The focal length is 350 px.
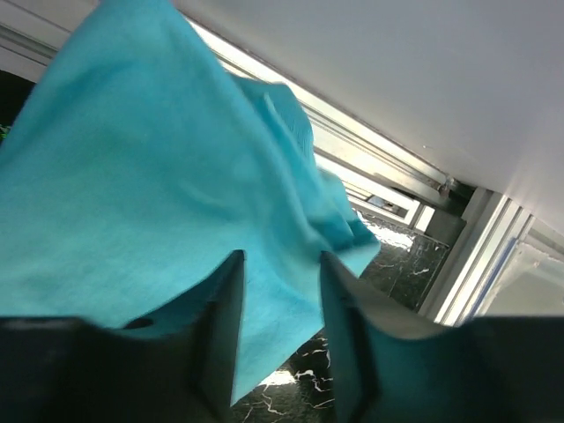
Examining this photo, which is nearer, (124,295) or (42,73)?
(42,73)

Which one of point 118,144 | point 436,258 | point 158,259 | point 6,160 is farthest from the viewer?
point 436,258

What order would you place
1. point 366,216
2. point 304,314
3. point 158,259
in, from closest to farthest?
1. point 158,259
2. point 304,314
3. point 366,216

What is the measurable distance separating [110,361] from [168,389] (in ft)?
0.066

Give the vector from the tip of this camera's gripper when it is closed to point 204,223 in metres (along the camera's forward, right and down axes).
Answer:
(0.037, -0.042, -0.015)

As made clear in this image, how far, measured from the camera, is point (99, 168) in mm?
156

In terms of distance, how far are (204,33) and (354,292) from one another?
18.4cm

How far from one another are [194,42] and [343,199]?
0.423 ft

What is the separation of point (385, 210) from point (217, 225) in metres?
0.166

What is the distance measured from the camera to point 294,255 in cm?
20.2

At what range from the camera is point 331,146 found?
0.923 ft

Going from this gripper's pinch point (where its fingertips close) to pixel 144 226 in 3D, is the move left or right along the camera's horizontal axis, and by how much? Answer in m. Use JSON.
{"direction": "left", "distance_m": 0.070}

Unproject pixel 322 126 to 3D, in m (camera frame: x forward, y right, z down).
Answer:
(0.270, 0.029, -0.070)

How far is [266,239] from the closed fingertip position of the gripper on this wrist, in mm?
51

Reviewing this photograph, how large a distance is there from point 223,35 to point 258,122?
3.11 inches

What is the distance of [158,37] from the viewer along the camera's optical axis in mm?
147

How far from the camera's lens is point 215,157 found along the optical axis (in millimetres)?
179

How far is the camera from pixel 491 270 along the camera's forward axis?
380 millimetres

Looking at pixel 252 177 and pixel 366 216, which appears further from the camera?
pixel 366 216

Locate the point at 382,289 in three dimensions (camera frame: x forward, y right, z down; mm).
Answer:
(300, 85, 65)

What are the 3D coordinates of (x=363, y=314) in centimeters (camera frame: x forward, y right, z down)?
(8.1, 1.8, 2.3)

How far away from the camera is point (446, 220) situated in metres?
0.340

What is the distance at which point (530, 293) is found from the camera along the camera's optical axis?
458mm

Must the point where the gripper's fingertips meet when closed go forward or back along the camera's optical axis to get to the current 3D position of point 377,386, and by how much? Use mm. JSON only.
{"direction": "back", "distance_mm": 90}

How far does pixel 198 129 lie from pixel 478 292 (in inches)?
14.16

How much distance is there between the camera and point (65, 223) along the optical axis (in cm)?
15.5

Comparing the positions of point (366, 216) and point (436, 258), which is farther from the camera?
point (436, 258)
